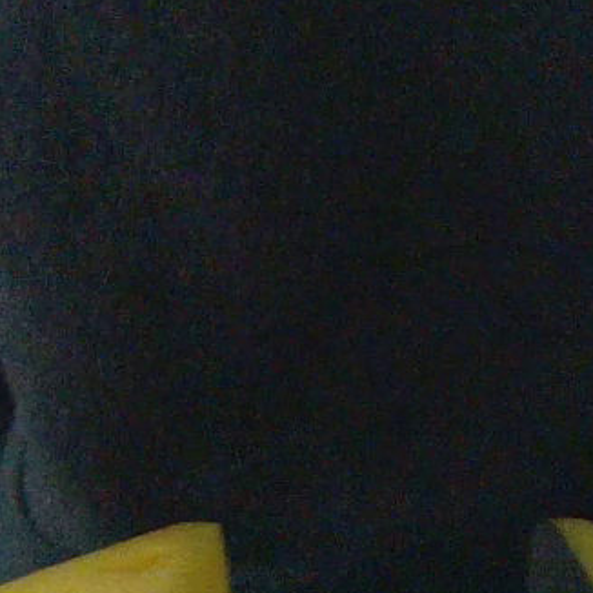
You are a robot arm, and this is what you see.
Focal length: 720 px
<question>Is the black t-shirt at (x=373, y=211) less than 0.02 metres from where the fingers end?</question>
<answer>No.</answer>
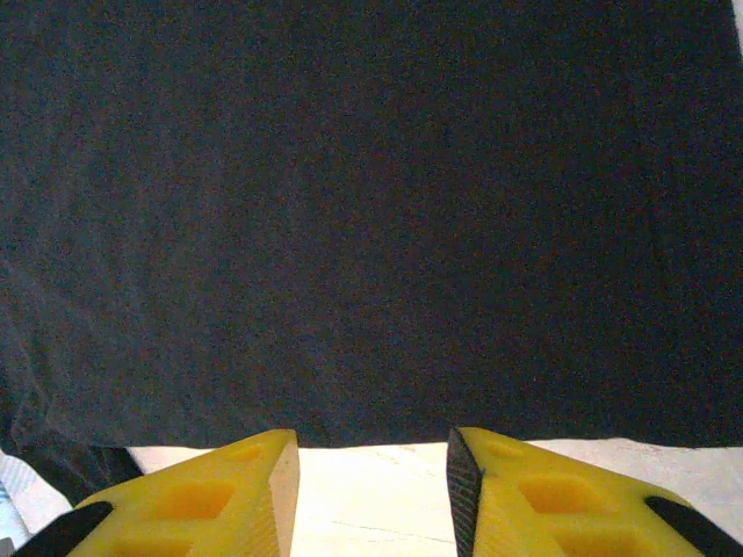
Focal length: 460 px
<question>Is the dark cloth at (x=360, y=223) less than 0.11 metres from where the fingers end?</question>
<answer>Yes.</answer>
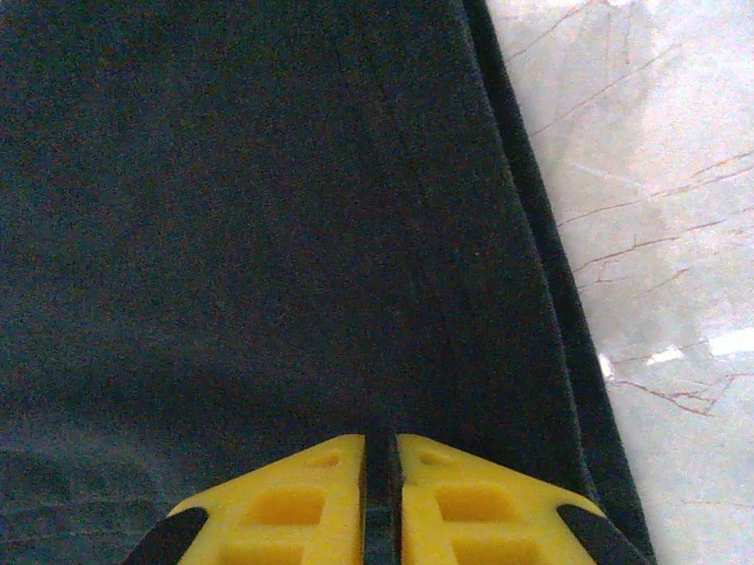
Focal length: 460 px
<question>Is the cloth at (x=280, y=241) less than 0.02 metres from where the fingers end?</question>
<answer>No.</answer>
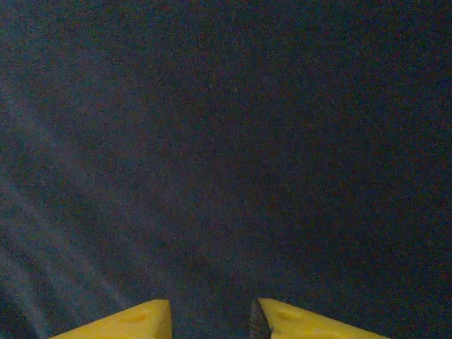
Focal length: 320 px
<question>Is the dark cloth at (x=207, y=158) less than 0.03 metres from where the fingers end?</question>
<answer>No.</answer>
